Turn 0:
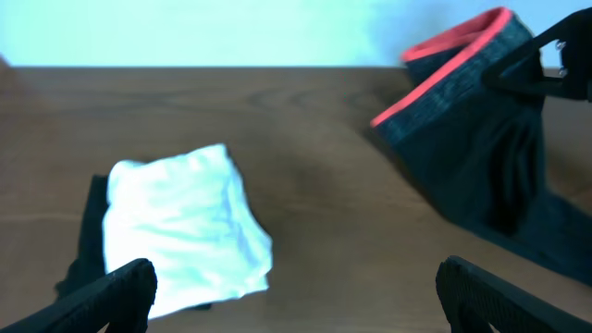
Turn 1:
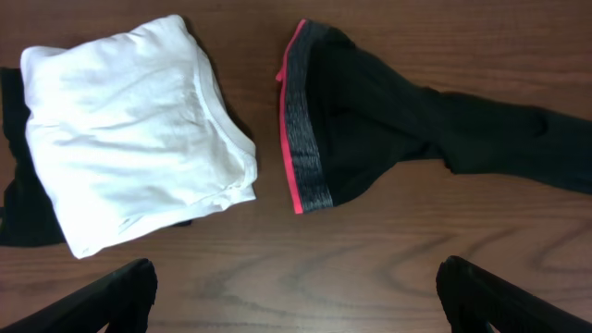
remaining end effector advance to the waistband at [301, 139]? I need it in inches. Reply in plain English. The forward offset of the waistband at [301, 139] from the gripper's fingertips along the gripper's pointing direction is 10.6 inches.
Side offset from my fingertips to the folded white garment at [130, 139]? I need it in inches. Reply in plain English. The left/right gap between the gripper fingers and the folded white garment at [130, 139] measures 6.6 inches to the left.
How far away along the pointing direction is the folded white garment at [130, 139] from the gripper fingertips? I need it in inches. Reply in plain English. The forward distance from the fingertips along the tool axis to the folded white garment at [130, 139] is 8.3 inches.
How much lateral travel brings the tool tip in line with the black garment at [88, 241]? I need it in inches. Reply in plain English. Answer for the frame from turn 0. The side offset from the fingertips to the black garment at [88, 241] works out to 10.9 inches to the left.
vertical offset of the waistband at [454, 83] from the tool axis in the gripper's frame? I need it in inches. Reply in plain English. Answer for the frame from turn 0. The up/down offset of the waistband at [454, 83] from the tool axis, in the gripper's frame, is 0.6 inches up.
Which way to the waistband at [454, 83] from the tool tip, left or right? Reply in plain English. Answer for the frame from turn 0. The waistband at [454, 83] is positioned to the gripper's right.
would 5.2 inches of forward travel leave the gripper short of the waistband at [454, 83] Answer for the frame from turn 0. Yes
